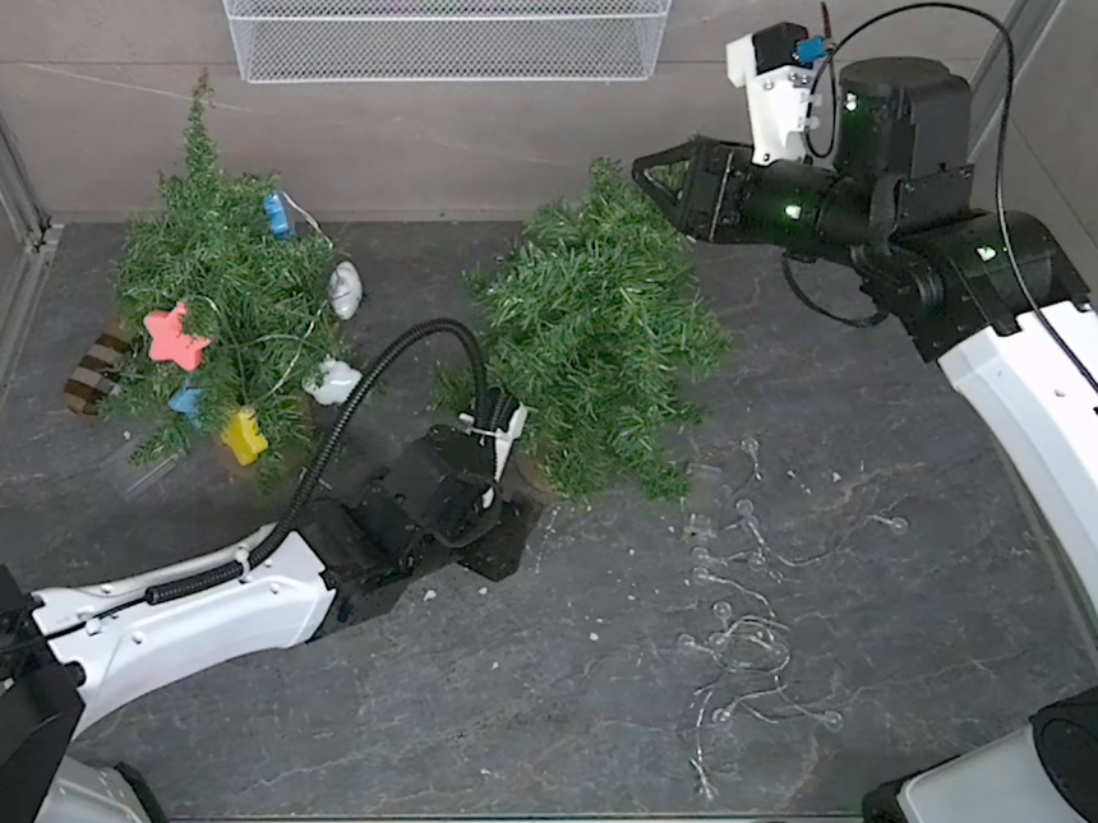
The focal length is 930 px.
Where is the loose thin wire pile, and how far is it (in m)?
(747, 650), 0.873 m
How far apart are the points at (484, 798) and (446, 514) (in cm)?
31.7
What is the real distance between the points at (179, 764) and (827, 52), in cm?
77.0
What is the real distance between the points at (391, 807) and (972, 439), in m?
0.73
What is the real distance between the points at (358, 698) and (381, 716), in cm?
2.6
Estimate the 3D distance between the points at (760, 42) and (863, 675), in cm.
60.1
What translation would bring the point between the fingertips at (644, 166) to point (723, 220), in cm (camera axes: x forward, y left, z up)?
-9.0, -3.2, -4.8
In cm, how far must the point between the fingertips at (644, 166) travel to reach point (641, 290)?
11.2
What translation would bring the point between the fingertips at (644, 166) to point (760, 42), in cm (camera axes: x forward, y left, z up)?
-8.2, -6.0, 7.2
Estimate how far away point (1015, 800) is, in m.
0.55
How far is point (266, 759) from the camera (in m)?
0.81
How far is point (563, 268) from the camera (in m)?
0.73
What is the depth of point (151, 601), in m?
0.49
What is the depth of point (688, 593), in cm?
91.2
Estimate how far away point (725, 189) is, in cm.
60.8
